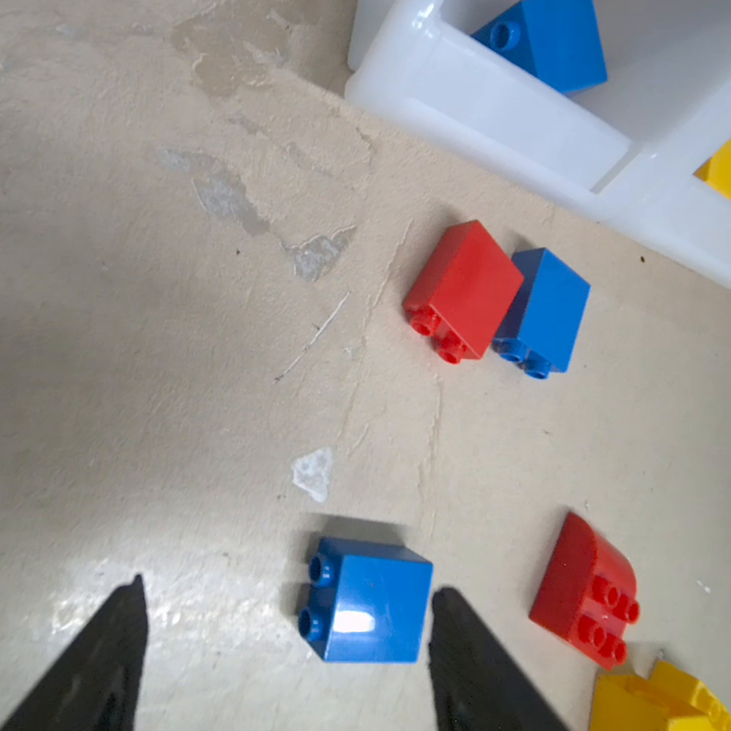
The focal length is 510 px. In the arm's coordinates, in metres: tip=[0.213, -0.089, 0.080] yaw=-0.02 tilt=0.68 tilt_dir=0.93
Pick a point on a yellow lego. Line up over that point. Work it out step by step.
Yellow lego: pixel (655, 726)
Where the gripper would land: (188, 520)
Offset right in the picture: about 0.194 m
Offset up in the picture: about -0.096 m
Picture right, in the arm's axes = (cos(yaw), sin(yaw)) = (cos(-0.02), sin(-0.02)) = (1.000, -0.020)
Picture up, in the arm's axes = (-sin(yaw), cos(yaw)) = (0.020, 1.000)
Move = offset right * picture right + offset up * picture up = 0.194 * (1.000, -0.020) + (-0.096) * (0.020, 1.000) = (0.192, -0.100) m
New position = tip + move = (0.213, -0.089) + (0.192, -0.100) = (0.405, -0.189) m
Length of the move = sqrt(0.192^2 + (-0.100)^2) = 0.216 m
Lined up before the move (within 0.02 m)? 0.216 >= 0.02, so no
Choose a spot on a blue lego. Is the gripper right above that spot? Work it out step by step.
Blue lego: pixel (534, 341)
Where the gripper would land: (188, 520)
Offset right in the picture: about 0.133 m
Offset up in the picture: about 0.054 m
Picture right, in the arm's axes = (cos(yaw), sin(yaw)) = (cos(-0.02), sin(-0.02)) = (1.000, -0.020)
Picture up, in the arm's axes = (-sin(yaw), cos(yaw)) = (0.020, 1.000)
Move = offset right * picture right + offset up * picture up = 0.133 * (1.000, -0.020) + 0.054 * (0.020, 1.000) = (0.134, 0.051) m
New position = tip + move = (0.213, -0.089) + (0.134, 0.051) = (0.347, -0.038) m
Length of the move = sqrt(0.134^2 + 0.051^2) = 0.143 m
Lined up (within 0.02 m)? 0.143 >= 0.02, so no
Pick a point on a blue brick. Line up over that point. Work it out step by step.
Blue brick: pixel (544, 33)
Where the gripper would land: (188, 520)
Offset right in the picture: about 0.114 m
Offset up in the picture: about 0.154 m
Picture right, in the arm's axes = (cos(yaw), sin(yaw)) = (cos(-0.02), sin(-0.02)) = (1.000, -0.020)
Picture up, in the arm's axes = (-sin(yaw), cos(yaw)) = (0.020, 1.000)
Move = offset right * picture right + offset up * picture up = 0.114 * (1.000, -0.020) + 0.154 * (0.020, 1.000) = (0.117, 0.152) m
New position = tip + move = (0.213, -0.089) + (0.117, 0.152) = (0.330, 0.063) m
Length of the move = sqrt(0.117^2 + 0.152^2) = 0.192 m
Lined up before the move (within 0.02 m)? 0.192 >= 0.02, so no
